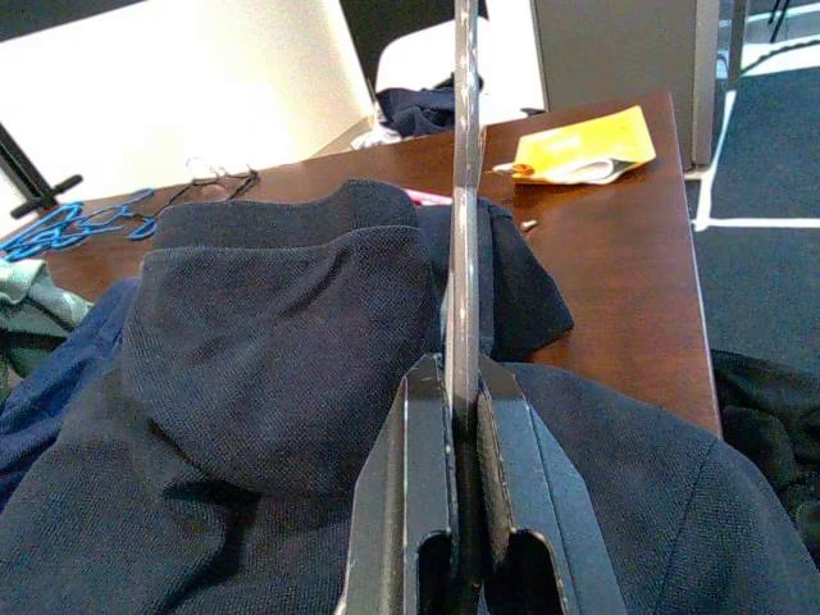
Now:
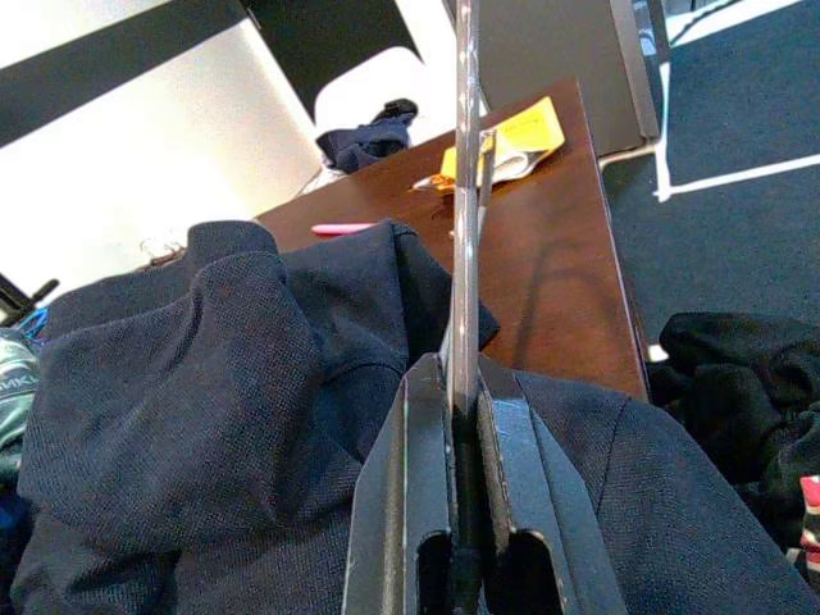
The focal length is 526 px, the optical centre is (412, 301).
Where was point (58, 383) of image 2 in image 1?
[170, 295]
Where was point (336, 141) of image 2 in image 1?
[396, 100]
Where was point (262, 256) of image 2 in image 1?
[405, 222]
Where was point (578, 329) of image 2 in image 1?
[652, 352]
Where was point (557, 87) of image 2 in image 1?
[649, 99]
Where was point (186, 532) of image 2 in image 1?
[291, 475]
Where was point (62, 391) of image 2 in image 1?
[171, 308]
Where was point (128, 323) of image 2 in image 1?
[253, 255]
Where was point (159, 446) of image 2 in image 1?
[279, 387]
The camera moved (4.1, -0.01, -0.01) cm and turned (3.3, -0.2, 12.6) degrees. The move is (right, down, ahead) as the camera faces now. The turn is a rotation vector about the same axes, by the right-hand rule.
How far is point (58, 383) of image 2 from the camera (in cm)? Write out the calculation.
Match in image 1: (170, 295)
Lens distortion: small
Corrected for the turn = (170, 295) rotated by (-3.3, 0.2, -12.6) degrees = (179, 378)
Shift in x = 179 - 58 = 121 px
Pixels from centre = 179 - 412 = -233 px
Depth = (focal length × move right - pixels from centre × move ahead) / shift = (526 × 4.1 - (-233) × (-0.01)) / 121 = (2156.6 - 2.33) / 121 = 2154.27 / 121 = 17.8 cm
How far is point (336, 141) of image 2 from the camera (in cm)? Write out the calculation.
Match in image 1: (396, 100)
Lens distortion: small
Corrected for the turn = (396, 100) rotated by (-3.3, 0.2, -12.6) degrees = (359, 142)
Shift in x = 359 - 336 = 23 px
Pixels from centre = 359 - 412 = -53 px
Depth = (focal length × move right - pixels from centre × move ahead) / shift = (526 × 4.1 - (-53) × (-0.01)) / 23 = (2156.6 - 0.53) / 23 = 2156.07 / 23 = 93.7 cm
